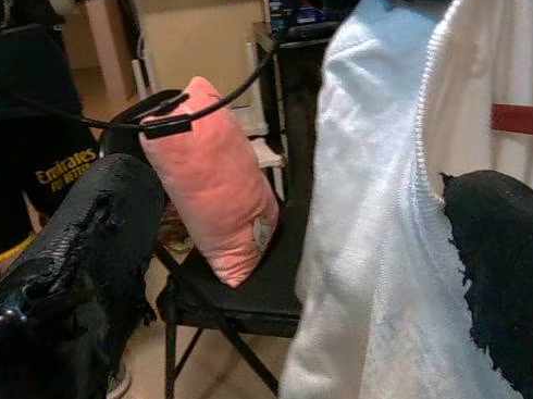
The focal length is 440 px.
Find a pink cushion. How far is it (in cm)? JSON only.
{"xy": [212, 177], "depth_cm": 81.3}
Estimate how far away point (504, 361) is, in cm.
7.4
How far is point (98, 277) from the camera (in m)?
0.066
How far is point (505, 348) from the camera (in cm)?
7.4
